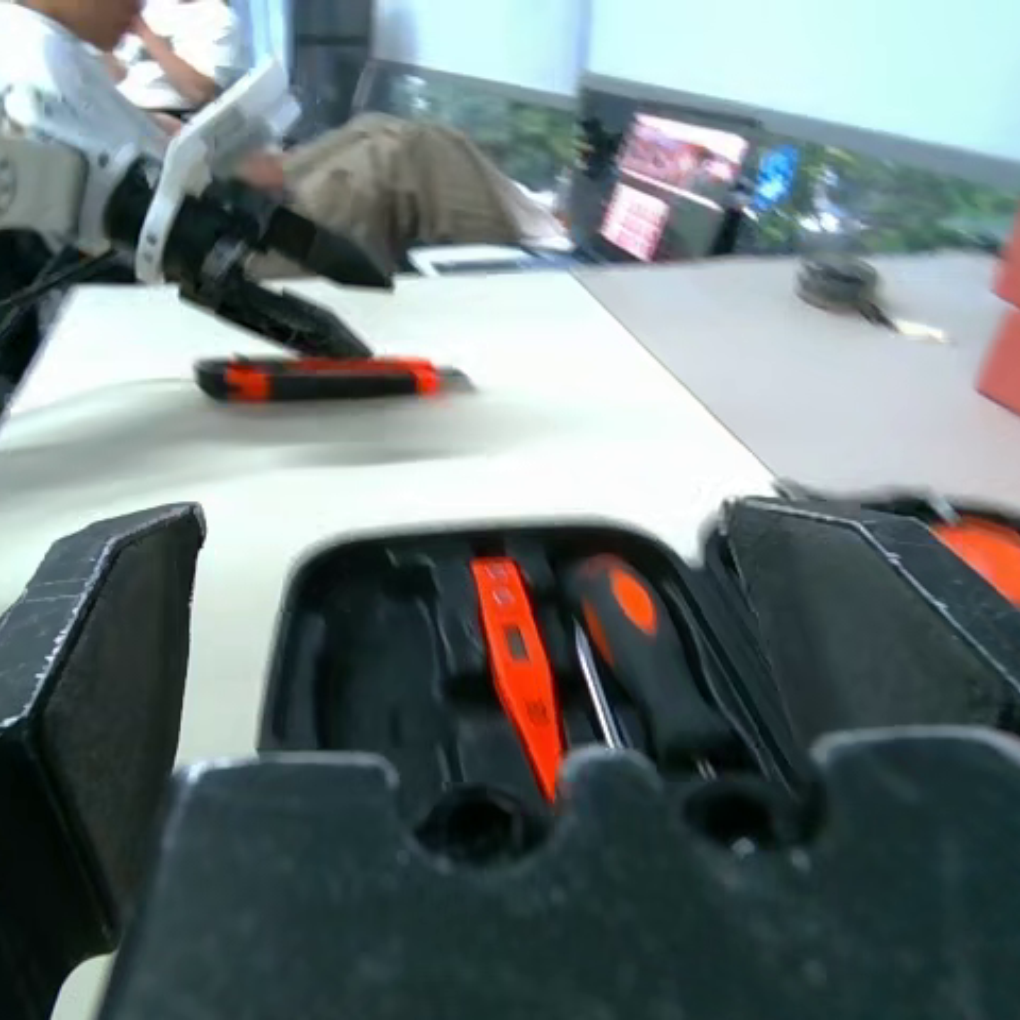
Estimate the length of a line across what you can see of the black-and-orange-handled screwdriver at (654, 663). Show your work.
Real size ≈ 2.4 cm
Edge pixels: (618, 684), (683, 648)
Size in pixels = sqrt((683 - 618)^2 + (684 - 648)^2) = 74 px
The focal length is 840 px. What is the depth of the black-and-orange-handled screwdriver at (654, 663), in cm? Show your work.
Distance from the camera = focal length * real size / size in pixels = 840 * 2.4 / 74 = 27.2 cm
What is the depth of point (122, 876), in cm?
6.5
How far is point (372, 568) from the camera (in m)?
0.305
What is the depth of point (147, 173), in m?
0.398
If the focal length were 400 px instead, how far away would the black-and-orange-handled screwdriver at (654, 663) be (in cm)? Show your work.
Distance from the camera = focal length * real size / size in pixels = 400 * 2.4 / 74 = 13.0 cm
